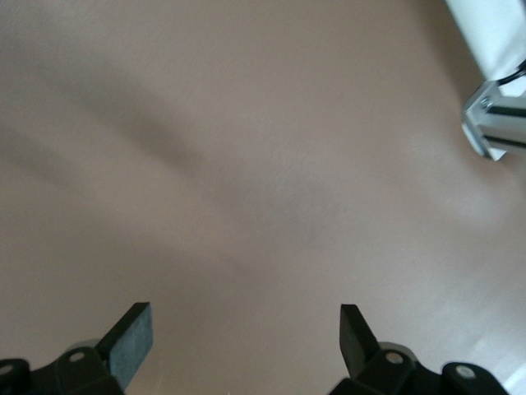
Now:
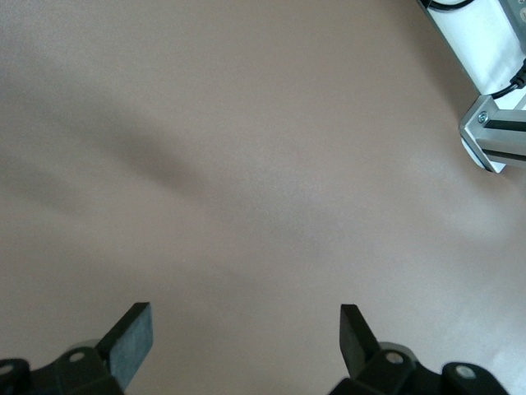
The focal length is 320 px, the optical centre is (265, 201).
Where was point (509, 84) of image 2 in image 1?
[516, 70]
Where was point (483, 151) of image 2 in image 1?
[484, 137]
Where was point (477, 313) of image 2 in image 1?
[464, 299]
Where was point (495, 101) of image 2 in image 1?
[500, 87]
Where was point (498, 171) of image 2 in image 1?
[497, 159]
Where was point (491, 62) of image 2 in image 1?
[500, 46]
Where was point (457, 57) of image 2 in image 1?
[466, 39]
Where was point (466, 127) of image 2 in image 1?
[468, 112]
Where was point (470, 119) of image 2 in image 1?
[473, 104]
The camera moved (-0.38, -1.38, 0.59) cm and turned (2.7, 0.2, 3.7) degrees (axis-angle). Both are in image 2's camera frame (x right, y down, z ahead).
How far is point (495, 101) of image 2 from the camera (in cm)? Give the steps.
Same point in image 1: (500, 87)
Lens distortion: small
With the camera's turn undone = (500, 87) rotated by (-2.7, -0.2, -3.7) degrees = (487, 89)
Shift in y = 89 - 101 = -12 px
Pixels from centre = 89 - 201 = -112 px
Depth = (focal length * move down - pixels from centre * move ahead) / shift = (320 * (-1.38) - (-112) * 0.59) / (-12) = (-441.6 - (-66.08)) / (-12) = -375.52 / (-12) = 31.3 cm
